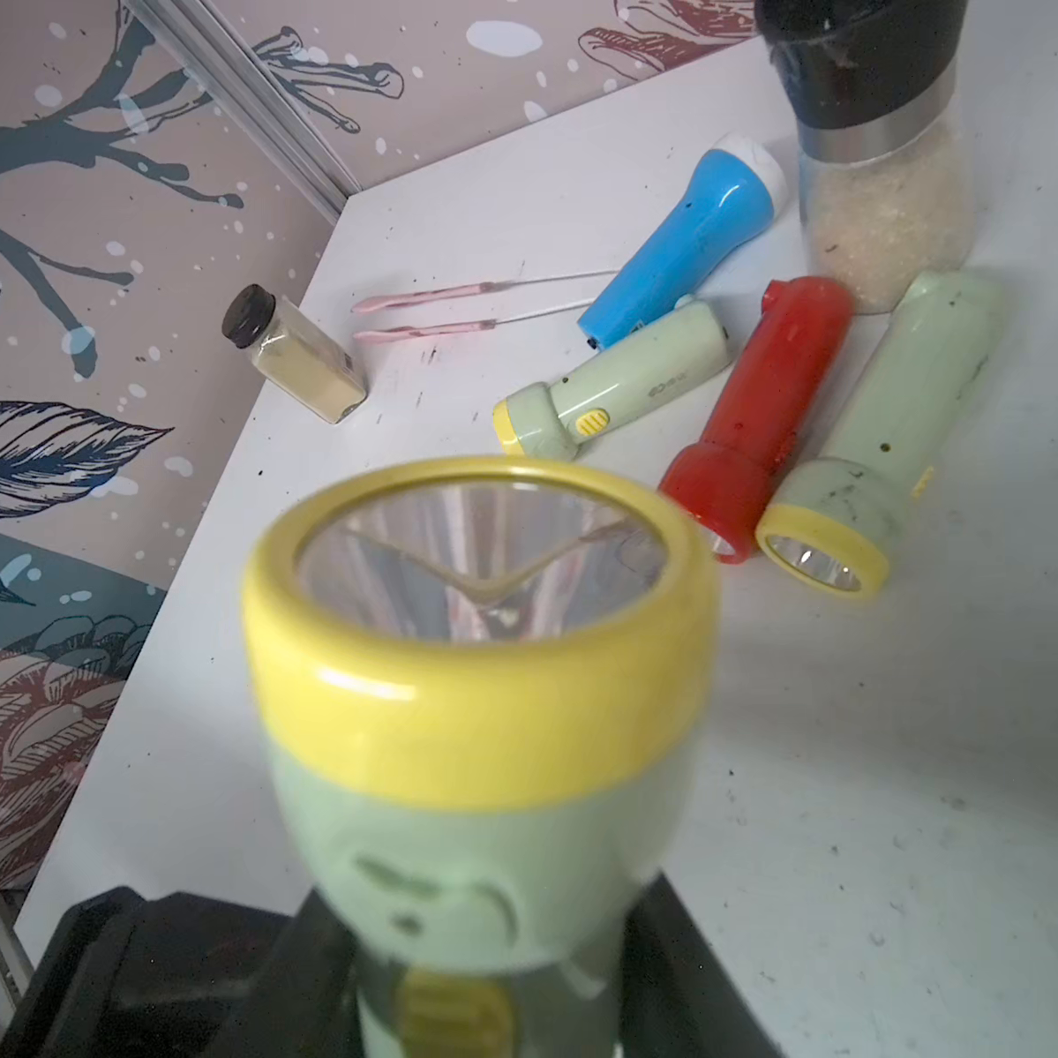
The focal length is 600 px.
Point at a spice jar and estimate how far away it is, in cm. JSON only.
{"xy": [299, 358], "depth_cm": 43.6}
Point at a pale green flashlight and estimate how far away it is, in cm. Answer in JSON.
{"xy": [829, 531], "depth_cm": 20.6}
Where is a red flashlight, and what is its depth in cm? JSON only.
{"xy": [717, 479], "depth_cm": 24.1}
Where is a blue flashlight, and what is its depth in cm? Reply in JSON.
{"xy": [729, 207], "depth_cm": 29.9}
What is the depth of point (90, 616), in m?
0.555
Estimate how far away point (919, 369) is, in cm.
21.8
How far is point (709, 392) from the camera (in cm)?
30.5
